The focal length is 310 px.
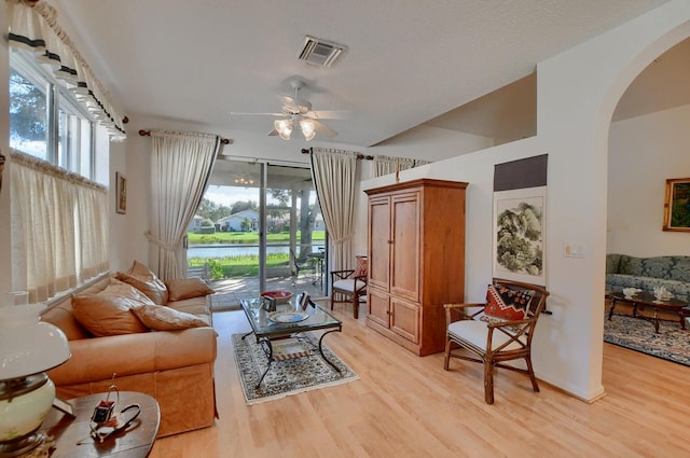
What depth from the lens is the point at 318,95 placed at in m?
3.46

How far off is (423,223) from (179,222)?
3.46 metres

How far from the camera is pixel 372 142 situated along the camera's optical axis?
5402 mm

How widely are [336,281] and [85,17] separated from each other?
4036 millimetres

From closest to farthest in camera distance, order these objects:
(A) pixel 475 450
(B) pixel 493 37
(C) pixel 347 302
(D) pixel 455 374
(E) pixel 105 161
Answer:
(A) pixel 475 450 < (B) pixel 493 37 < (D) pixel 455 374 < (E) pixel 105 161 < (C) pixel 347 302

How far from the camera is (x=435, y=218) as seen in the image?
126 inches

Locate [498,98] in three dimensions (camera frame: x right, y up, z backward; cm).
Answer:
(214, 182, -429)

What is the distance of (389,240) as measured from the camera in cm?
364

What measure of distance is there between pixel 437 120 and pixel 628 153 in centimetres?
357

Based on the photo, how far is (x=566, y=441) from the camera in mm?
1934

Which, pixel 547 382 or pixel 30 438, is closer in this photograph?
pixel 30 438

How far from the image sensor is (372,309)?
13.1 ft

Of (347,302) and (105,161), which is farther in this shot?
(347,302)

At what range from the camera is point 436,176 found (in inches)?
150

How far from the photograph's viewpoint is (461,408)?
7.45 ft

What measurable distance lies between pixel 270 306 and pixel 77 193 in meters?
1.87

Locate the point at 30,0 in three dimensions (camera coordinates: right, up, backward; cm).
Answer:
(-156, 113, -152)

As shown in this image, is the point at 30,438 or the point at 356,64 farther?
the point at 356,64

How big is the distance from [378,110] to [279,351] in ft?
9.98

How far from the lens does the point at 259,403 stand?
2.33 meters

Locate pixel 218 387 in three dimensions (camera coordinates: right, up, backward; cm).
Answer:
(-106, -132, -256)

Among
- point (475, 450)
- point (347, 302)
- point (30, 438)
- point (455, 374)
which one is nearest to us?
point (30, 438)

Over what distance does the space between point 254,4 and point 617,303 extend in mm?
6595
